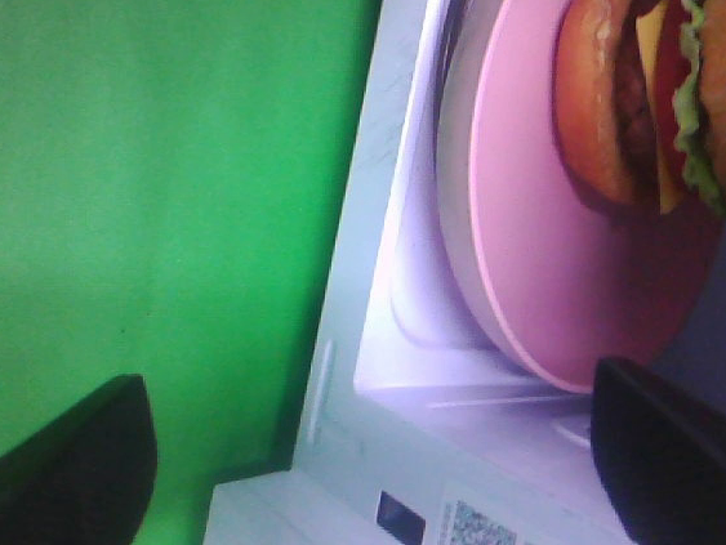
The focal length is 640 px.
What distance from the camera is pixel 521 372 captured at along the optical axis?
0.303 meters

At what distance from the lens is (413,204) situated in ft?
0.816

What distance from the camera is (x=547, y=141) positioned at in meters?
0.276

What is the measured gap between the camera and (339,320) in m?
0.251

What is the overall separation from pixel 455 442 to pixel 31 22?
0.179 metres

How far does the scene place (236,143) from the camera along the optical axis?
0.786 ft

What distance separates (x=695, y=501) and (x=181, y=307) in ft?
0.605

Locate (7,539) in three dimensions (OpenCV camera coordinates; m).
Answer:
(-0.037, 0.028, 0.069)

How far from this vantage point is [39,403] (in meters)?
0.213

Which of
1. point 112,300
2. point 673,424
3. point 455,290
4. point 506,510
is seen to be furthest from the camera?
point 455,290

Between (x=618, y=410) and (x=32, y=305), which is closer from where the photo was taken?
(x=618, y=410)

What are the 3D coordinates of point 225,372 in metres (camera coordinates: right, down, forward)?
(-0.054, 0.039, 0.254)

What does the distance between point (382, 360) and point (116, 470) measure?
0.152 metres

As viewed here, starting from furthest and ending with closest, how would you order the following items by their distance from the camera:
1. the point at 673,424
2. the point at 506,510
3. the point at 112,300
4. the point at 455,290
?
the point at 455,290
the point at 112,300
the point at 506,510
the point at 673,424

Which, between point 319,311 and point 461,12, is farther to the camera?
point 319,311

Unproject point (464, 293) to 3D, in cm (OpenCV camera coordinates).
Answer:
(3.7, 0.7, 23.6)

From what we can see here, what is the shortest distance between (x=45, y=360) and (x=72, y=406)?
0.135 meters

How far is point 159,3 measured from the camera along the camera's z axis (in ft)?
0.699

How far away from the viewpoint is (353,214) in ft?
0.828

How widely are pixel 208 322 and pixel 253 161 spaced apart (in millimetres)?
63

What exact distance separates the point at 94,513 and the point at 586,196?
258 mm

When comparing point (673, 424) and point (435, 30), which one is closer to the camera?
point (673, 424)

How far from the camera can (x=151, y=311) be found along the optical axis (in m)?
0.230
